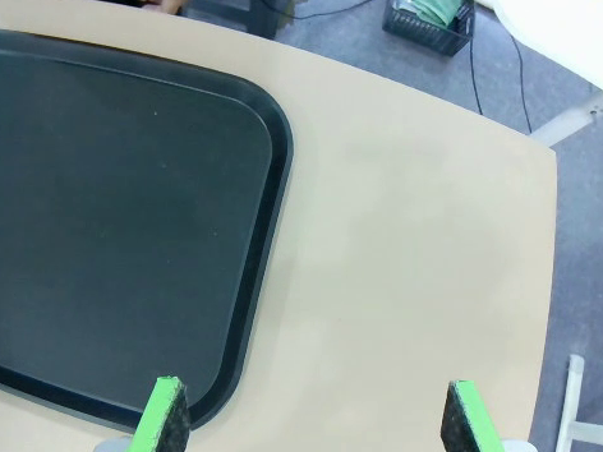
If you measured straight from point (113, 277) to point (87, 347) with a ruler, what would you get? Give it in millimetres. 52 mm
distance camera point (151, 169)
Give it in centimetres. 32.4 cm
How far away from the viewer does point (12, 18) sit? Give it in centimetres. 33.6 cm
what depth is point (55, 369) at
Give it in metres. 0.277 m
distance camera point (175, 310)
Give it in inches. 11.9 in
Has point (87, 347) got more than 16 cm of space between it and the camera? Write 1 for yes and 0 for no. 1
